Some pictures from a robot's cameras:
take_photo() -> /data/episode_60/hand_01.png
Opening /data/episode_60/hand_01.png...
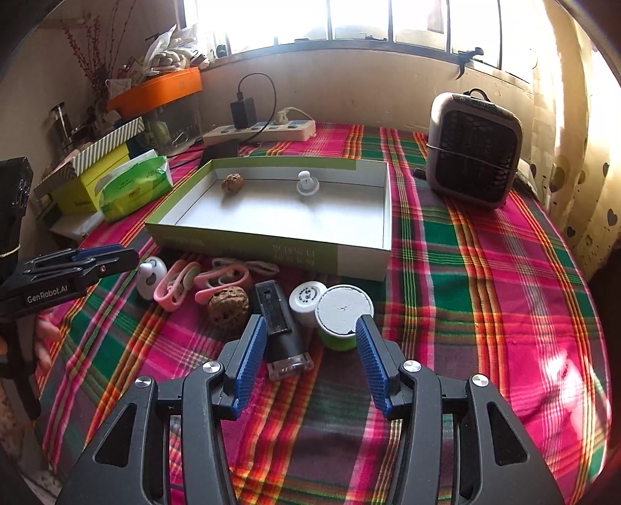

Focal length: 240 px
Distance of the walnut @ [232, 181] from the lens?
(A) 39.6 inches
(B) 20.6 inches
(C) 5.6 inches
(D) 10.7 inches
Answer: D
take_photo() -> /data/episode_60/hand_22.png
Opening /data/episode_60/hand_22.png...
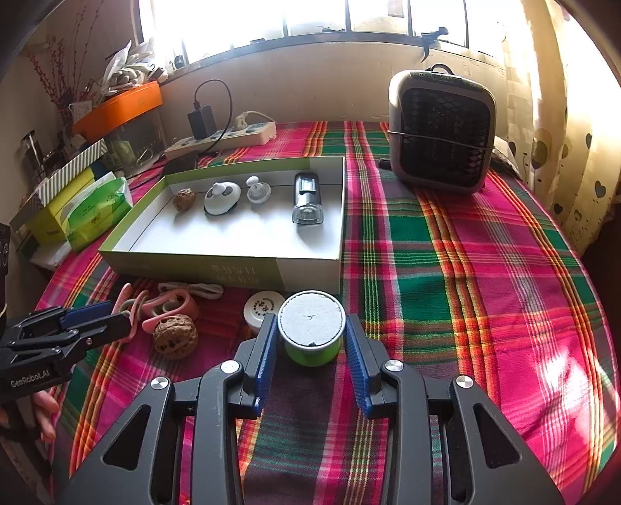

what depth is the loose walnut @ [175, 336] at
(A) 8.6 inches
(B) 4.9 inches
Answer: B
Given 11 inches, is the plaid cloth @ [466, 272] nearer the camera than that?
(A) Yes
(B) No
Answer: A
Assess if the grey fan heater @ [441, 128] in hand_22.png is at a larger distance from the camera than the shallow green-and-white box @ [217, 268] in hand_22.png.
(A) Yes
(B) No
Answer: A
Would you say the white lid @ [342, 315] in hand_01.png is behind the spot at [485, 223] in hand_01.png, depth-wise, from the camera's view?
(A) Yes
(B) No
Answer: B
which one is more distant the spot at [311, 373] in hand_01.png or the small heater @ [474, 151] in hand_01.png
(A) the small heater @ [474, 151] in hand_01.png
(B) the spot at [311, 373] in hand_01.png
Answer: A
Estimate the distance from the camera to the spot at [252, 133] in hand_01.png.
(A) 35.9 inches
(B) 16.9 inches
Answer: B
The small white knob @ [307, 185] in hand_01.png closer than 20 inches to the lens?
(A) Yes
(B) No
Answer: A
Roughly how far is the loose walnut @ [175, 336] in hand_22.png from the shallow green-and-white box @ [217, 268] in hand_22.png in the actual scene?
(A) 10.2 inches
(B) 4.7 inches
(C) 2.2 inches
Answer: C
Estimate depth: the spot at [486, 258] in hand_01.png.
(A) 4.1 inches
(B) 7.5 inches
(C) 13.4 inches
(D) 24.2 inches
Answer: B
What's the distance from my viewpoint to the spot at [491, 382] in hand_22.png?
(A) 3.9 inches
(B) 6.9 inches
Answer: A
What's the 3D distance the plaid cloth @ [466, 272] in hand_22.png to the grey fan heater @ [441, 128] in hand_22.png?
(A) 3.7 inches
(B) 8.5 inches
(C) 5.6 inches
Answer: C
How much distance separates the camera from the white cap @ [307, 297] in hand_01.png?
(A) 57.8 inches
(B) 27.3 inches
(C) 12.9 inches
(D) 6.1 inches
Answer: D
